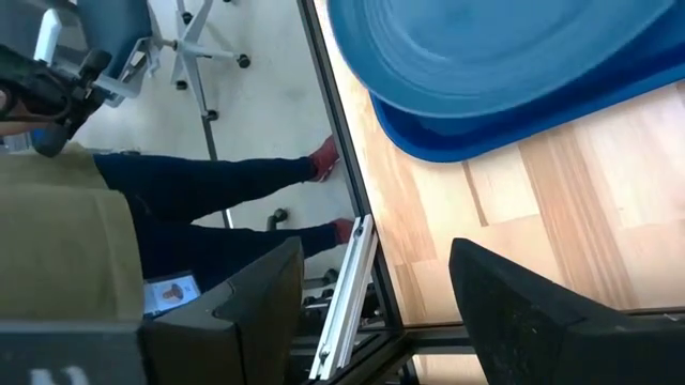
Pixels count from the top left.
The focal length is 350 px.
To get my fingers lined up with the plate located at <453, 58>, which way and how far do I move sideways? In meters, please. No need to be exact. right by 0.07 meters
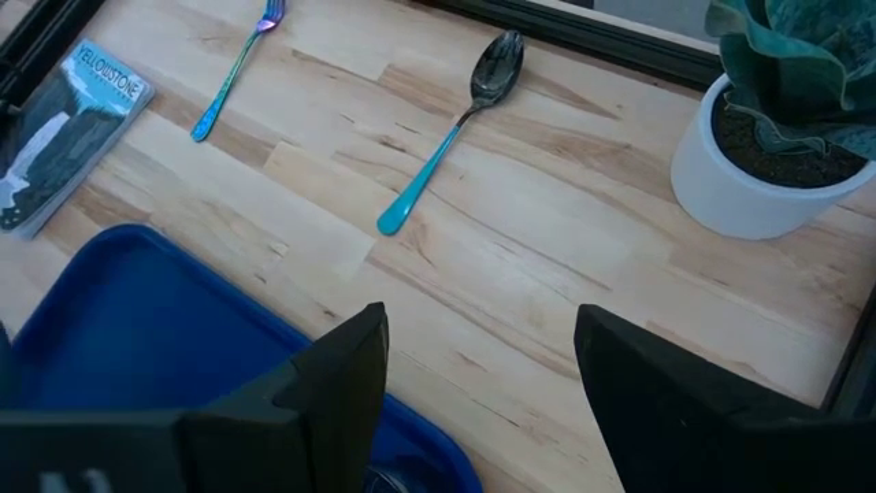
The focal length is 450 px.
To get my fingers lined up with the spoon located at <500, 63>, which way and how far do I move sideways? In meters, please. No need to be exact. right by 0.04 meters
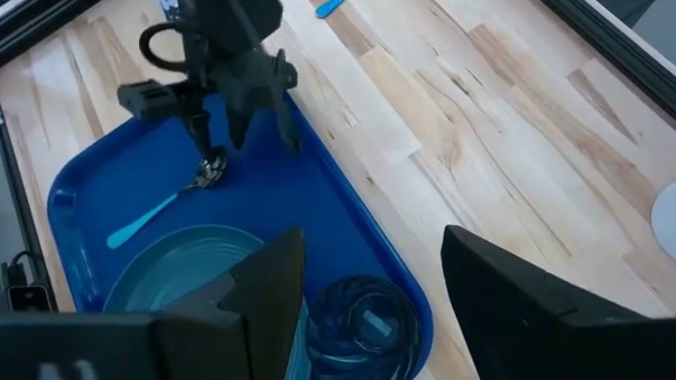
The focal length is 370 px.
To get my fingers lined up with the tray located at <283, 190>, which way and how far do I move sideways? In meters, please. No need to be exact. left by 0.08 meters
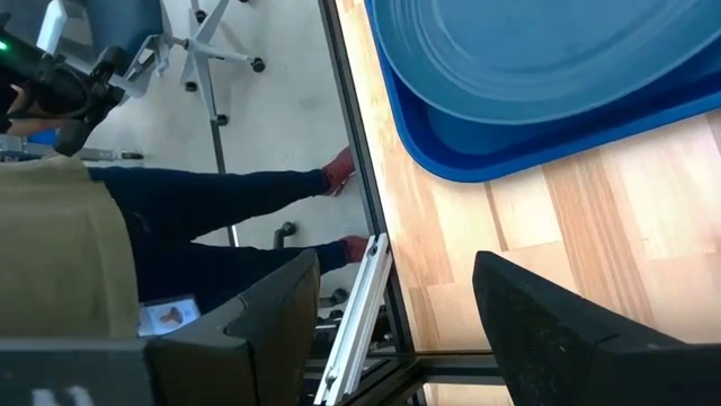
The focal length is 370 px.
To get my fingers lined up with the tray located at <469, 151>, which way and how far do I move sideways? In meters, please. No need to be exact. right by 0.07 meters
